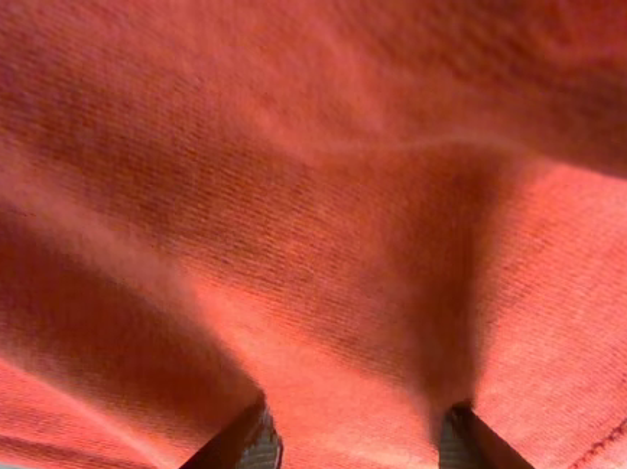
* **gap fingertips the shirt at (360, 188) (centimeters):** 5.2
